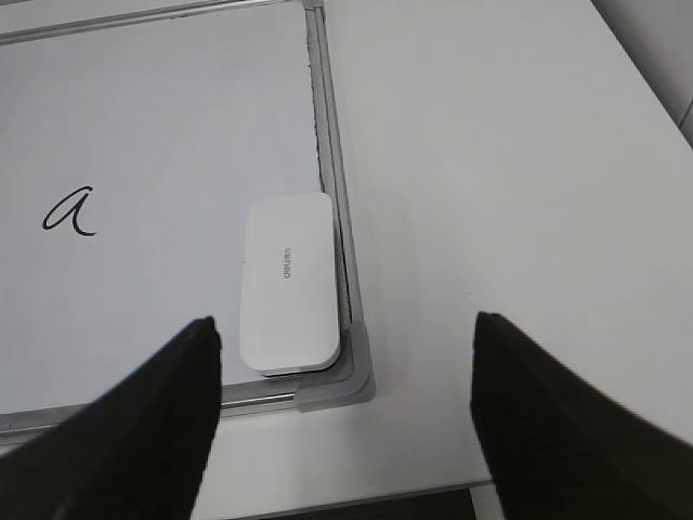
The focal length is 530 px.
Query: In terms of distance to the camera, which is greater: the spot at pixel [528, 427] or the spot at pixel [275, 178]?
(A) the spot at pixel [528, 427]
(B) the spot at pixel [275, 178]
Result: B
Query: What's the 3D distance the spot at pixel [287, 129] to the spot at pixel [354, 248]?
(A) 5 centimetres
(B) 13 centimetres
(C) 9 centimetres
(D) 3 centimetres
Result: B
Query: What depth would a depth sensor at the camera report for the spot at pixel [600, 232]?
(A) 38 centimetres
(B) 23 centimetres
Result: A
